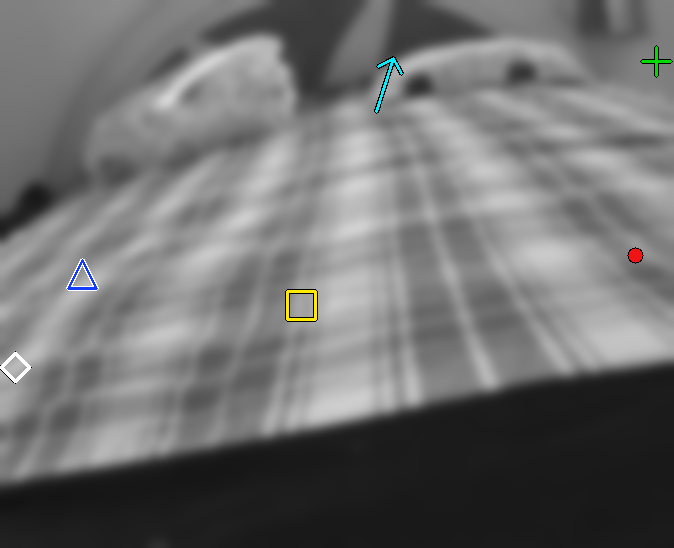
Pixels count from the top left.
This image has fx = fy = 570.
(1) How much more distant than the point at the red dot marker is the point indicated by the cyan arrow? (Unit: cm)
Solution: 124.3 centimeters
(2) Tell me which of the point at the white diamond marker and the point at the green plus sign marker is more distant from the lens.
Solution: the point at the green plus sign marker
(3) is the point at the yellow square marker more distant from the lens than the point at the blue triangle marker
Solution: no
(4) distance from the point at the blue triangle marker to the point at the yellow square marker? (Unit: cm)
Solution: 37.4 centimeters
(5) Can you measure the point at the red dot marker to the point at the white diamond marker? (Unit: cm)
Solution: 55.5 centimeters
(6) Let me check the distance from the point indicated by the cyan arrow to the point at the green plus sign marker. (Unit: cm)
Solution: 91.0 centimeters
